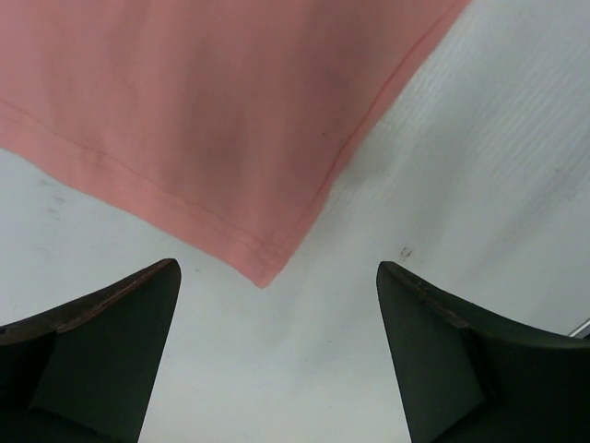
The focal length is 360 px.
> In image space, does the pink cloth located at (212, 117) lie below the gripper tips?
no
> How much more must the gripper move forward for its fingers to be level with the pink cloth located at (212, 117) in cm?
5.8
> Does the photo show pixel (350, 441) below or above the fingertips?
below
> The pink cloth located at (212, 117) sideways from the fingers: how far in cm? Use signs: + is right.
-3.0
